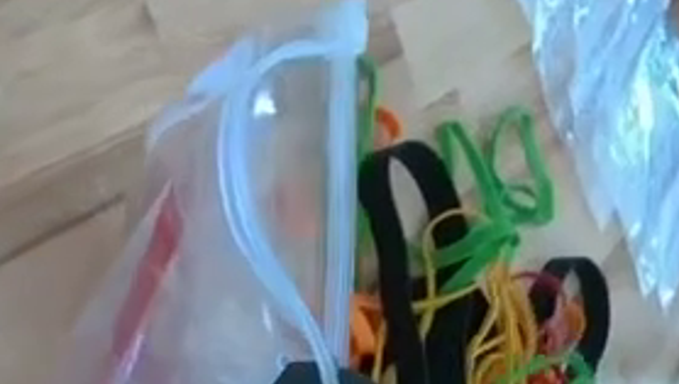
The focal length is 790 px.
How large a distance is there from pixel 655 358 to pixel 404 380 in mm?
298

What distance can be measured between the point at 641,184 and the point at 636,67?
0.07 meters

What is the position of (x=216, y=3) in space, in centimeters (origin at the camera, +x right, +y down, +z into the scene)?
(-4.2, -6.2, 27.0)

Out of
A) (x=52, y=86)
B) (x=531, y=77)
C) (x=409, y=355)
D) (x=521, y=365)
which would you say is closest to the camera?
(x=52, y=86)

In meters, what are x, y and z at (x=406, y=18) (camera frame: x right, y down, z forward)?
(0.027, -0.073, 0.351)

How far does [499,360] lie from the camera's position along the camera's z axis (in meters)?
0.34

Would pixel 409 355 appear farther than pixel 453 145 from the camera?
No

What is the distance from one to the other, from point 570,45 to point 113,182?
12.21 inches

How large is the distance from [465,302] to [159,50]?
0.498 feet

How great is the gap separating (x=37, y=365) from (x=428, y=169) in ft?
0.57

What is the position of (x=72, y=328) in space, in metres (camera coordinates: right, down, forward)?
(-0.075, 0.038, 0.213)

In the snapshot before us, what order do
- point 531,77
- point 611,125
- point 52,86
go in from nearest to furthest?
point 52,86 → point 531,77 → point 611,125

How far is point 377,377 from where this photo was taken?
0.926 feet

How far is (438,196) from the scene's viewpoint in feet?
1.06

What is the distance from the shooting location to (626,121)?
0.51 metres

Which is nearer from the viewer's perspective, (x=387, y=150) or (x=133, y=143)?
(x=133, y=143)

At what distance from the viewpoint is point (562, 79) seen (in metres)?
0.45

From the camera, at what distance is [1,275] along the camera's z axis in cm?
20.0

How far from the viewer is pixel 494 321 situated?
333 millimetres

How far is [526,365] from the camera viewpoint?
0.35 meters

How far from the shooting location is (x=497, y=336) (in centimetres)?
33.6

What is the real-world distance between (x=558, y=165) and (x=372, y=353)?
200mm

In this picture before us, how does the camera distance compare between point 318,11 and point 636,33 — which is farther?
point 636,33
